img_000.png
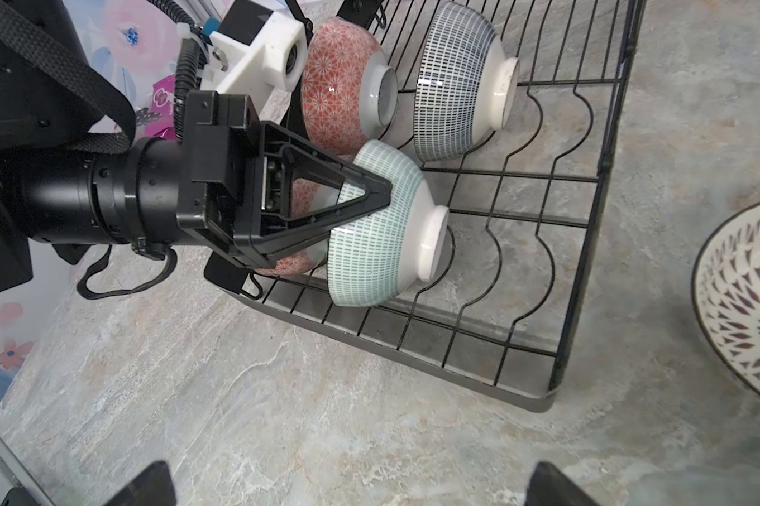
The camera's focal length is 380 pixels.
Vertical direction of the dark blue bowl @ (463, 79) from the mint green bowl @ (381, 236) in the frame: up
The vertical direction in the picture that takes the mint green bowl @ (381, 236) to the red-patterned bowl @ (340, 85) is up.
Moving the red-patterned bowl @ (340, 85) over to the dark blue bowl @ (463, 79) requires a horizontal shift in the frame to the right.
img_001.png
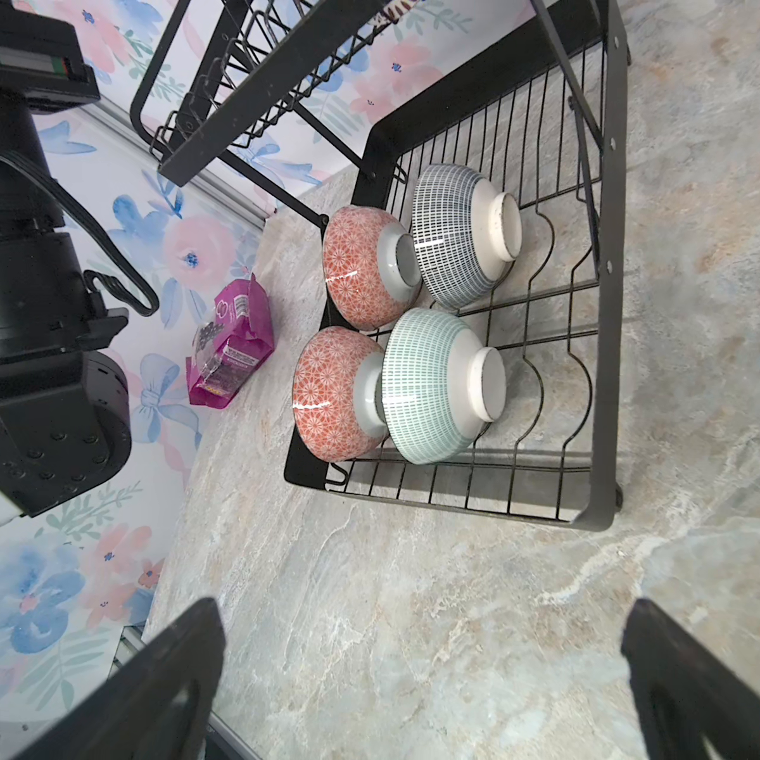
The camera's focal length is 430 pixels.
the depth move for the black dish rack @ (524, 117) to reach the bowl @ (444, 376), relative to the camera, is closer
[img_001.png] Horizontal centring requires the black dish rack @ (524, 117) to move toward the left.
